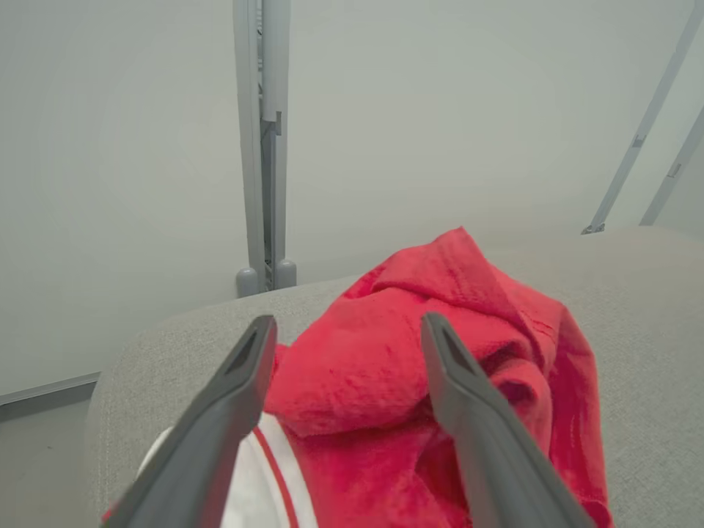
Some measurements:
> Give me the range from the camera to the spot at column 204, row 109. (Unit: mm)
around 514mm
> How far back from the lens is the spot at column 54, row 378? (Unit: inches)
around 22.7in
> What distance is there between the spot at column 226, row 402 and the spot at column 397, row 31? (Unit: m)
around 0.653m
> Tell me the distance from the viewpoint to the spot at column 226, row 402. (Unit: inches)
around 2.9in
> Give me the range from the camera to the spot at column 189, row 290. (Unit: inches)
around 24.9in
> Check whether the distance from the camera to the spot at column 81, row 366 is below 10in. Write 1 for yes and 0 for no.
0
